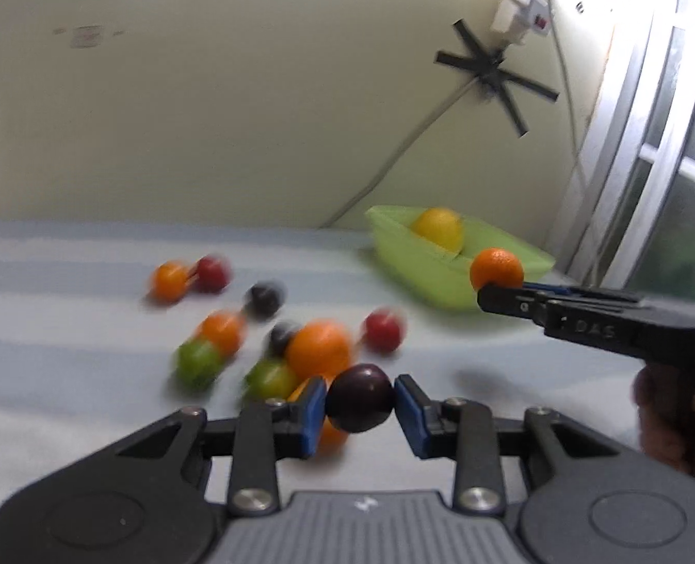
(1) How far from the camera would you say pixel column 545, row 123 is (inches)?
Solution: 20.5 in
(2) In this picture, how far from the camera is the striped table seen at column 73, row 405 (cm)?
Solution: 17.2 cm
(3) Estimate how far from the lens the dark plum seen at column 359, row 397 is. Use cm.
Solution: 13.3 cm
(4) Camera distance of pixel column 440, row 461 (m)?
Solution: 0.202 m
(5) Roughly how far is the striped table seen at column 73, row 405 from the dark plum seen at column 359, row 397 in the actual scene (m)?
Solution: 0.171 m
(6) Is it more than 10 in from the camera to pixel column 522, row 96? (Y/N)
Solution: Y
